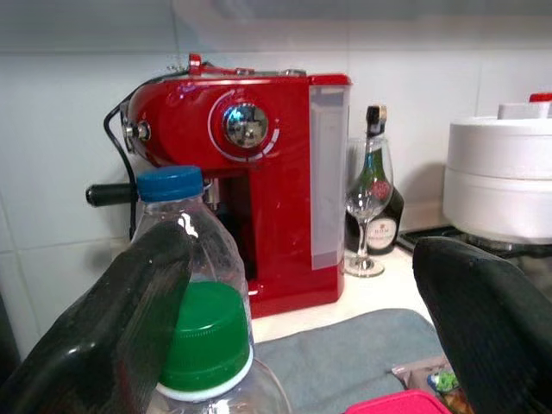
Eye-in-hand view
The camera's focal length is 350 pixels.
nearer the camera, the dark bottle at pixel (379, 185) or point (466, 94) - the dark bottle at pixel (379, 185)
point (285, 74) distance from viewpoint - 39 cm
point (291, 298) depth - 44 cm
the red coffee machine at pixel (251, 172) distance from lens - 39 cm
